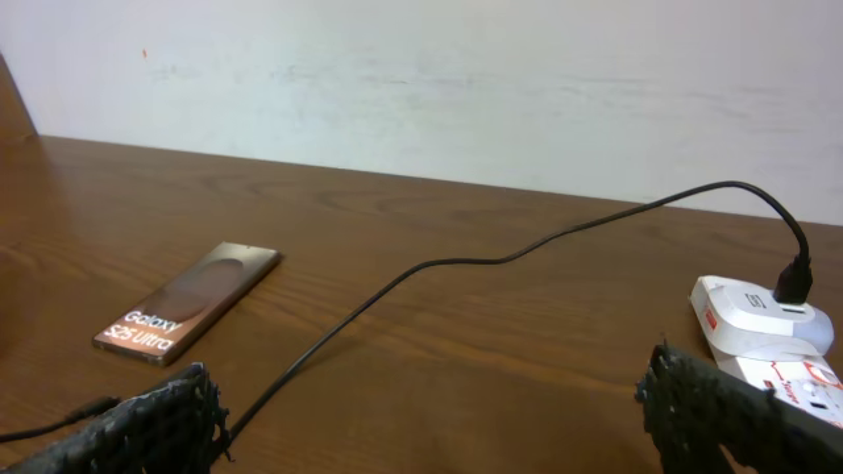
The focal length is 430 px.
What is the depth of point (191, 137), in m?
0.739
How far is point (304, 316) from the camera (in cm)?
36.9
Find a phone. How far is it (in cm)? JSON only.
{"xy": [153, 333], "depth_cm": 34.1}
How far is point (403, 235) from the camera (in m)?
0.493
